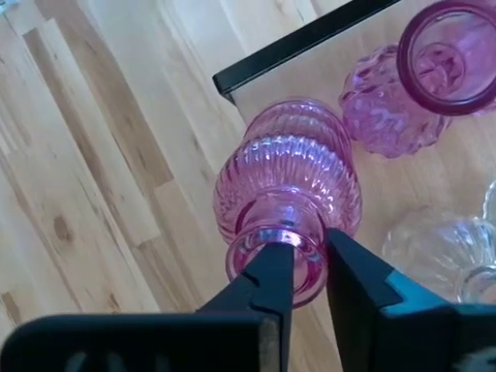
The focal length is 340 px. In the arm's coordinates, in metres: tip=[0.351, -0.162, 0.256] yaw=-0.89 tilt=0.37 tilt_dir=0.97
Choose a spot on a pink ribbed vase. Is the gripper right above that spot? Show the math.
Pink ribbed vase: at (289, 186)
Where the gripper would land: (309, 243)
Gap right in the picture ≈ -0.007 m
Gap up in the picture ≈ 0.018 m
Picture right, in the arm's axes = (cos(yaw), sin(yaw)) = (cos(-0.89), sin(-0.89)) = (0.629, -0.777)
Picture up, in the arm's axes = (-sin(yaw), cos(yaw)) = (0.777, 0.629)
Move = gap right × picture right + gap up × picture up = -0.007 × (0.629, -0.777) + 0.018 × (0.777, 0.629) = (0.010, 0.017) m
Target = tip + move = (0.351, -0.162) + (0.010, 0.017) = (0.361, -0.145) m
Length of the move = √(0.010² + 0.017²) = 0.01972 m
Lined up (within 0.02 m)? 0.01972 < 0.02, so yes
